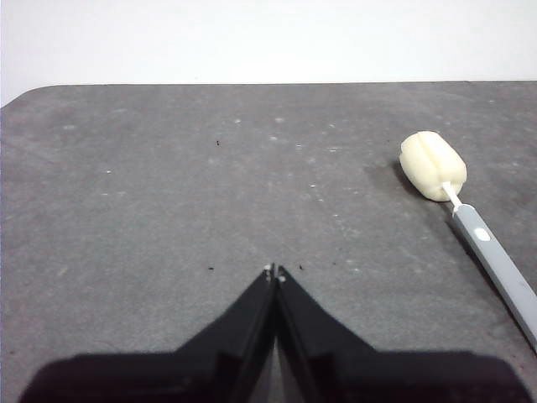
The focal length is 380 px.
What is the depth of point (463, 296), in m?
0.284
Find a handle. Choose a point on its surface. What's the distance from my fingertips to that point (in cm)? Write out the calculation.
Where the fingertips would meet: pixel (277, 293), depth ~ 12.3 cm
Handle: pixel (513, 287), depth ~ 27.4 cm
Ahead = object depth - fingertip depth = 27.4 - 12.3 = 15.1 cm
Right of the fingertips ~ 17.0 cm
Down from the fingertips ~ 3.2 cm
Total distance = sqrt(ahead**2 + right**2 + down**2) = sqrt(15.1**2 + 17.0**2 + 3.2**2) = 23.0 cm
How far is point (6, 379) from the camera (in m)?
0.220
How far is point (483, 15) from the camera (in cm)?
70.8
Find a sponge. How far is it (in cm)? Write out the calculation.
Location: (430, 161)
Edge pixels: (412, 181), (453, 148)
Apparent span = sqrt((453 - 412)**2 + (181 - 148)**2) = 53 px
Actual span ~ 5.3 cm
Distance from the camera = focal length * actual span / apparent span = 380 * 5.3 / 53 = 38.0 cm
